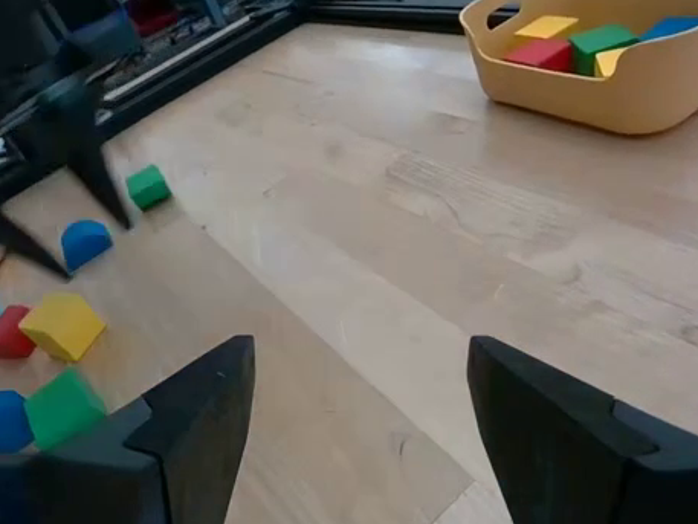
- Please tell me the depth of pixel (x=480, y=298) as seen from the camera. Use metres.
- 0.238 m
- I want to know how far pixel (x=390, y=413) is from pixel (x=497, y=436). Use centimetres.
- 11.7 cm
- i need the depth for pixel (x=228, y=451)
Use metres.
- 0.085 m
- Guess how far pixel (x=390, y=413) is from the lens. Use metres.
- 0.207 m
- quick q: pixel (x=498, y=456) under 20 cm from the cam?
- Yes
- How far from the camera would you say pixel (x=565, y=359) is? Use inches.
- 8.0 in
